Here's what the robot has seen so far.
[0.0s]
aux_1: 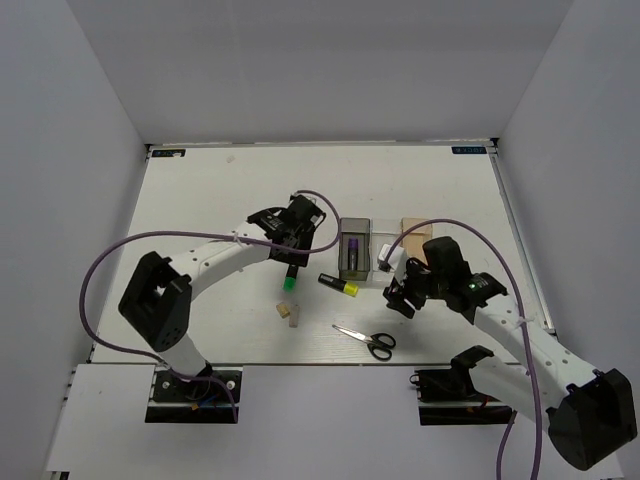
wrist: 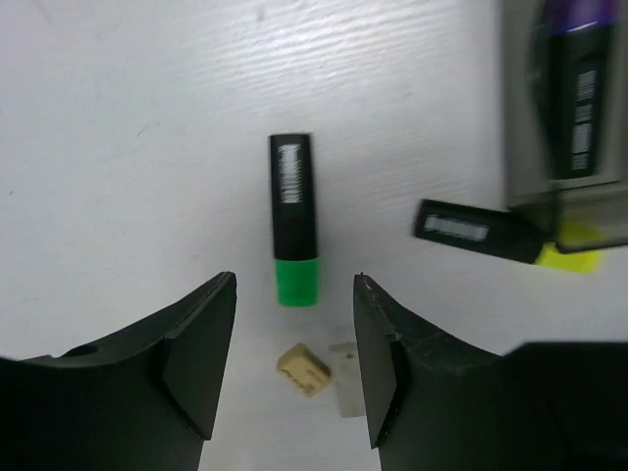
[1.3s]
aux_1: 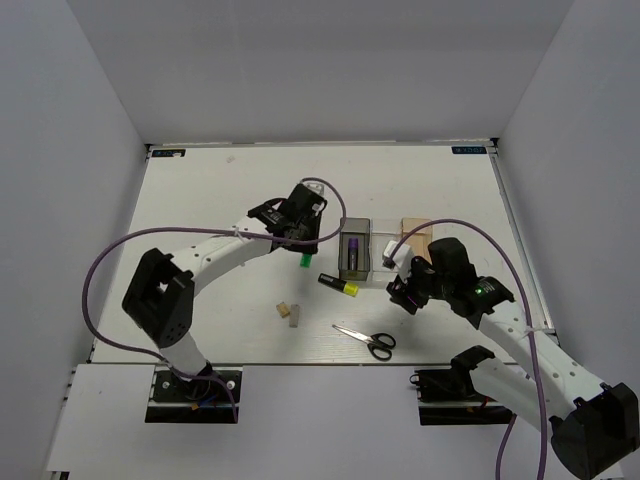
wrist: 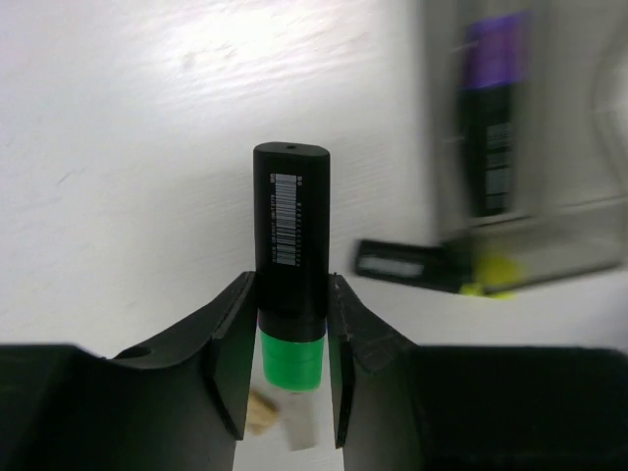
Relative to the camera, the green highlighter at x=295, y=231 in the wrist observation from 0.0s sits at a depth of 22.5 centimetres.
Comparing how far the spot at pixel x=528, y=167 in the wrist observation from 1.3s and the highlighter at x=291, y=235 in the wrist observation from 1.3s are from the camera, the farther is the spot at pixel x=528, y=167 in the wrist observation from 1.3s.
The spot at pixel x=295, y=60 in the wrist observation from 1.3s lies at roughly 20.4 centimetres from the camera.
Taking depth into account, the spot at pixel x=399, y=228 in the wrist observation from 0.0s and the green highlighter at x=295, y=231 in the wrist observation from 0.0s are 6.4 centimetres apart.
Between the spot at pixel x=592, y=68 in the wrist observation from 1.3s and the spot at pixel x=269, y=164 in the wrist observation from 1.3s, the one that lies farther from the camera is the spot at pixel x=592, y=68 in the wrist observation from 1.3s.
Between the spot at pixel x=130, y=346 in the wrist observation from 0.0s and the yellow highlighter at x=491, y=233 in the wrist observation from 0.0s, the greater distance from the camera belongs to the yellow highlighter at x=491, y=233 in the wrist observation from 0.0s.
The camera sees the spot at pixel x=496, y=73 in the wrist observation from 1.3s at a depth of 20.0 centimetres.
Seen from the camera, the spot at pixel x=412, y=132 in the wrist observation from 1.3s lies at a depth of 22.2 centimetres.
